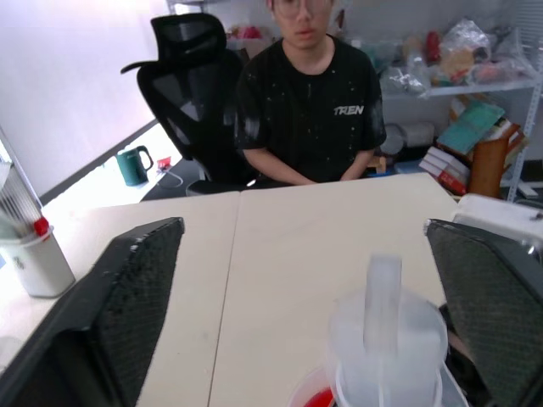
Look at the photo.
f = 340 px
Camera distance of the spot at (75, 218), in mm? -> 659 millimeters.
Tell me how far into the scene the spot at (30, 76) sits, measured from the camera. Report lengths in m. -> 0.922 meters.
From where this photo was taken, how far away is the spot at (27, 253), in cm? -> 42.6 centimeters.
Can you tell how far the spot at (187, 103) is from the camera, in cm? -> 105.6 centimeters.
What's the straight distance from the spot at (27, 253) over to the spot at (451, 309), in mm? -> 496 millimeters.
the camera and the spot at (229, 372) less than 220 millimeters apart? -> No.
